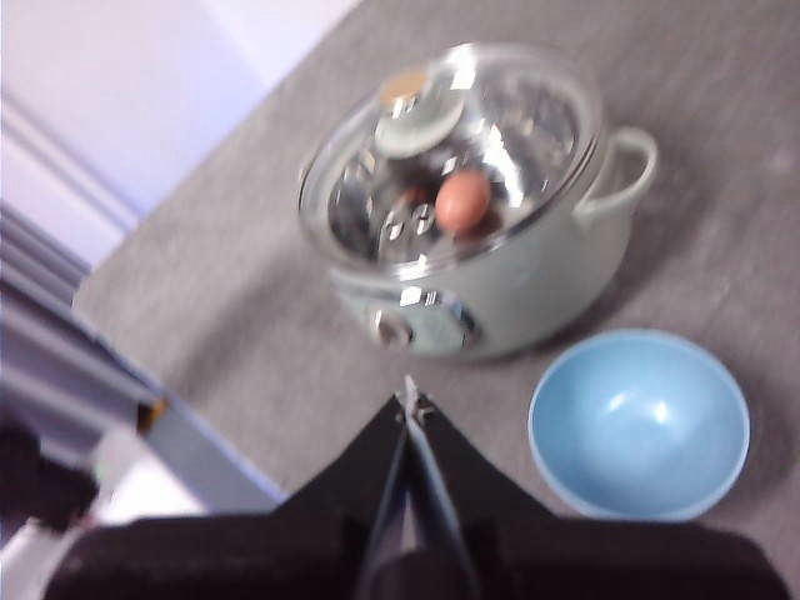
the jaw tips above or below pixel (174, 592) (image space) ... above
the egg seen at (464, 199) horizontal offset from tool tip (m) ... right by 0.04
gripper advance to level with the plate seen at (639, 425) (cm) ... 20
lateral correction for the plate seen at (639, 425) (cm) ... right by 15
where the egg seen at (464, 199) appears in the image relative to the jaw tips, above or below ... above
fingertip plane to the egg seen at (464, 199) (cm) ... 34
